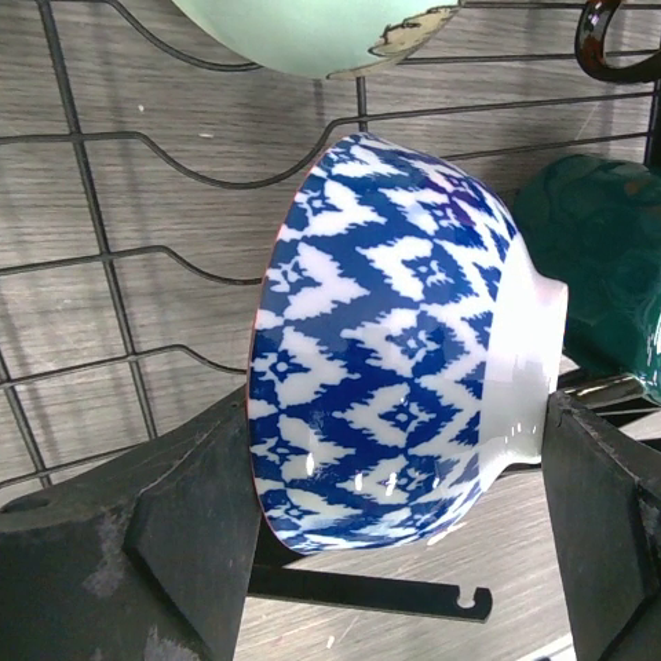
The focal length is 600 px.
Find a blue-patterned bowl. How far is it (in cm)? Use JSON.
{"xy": [404, 361], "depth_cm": 11.6}
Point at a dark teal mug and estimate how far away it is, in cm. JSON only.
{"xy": [656, 240], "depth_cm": 20.0}
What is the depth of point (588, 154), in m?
0.26
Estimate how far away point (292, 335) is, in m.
0.11
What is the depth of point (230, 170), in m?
0.21
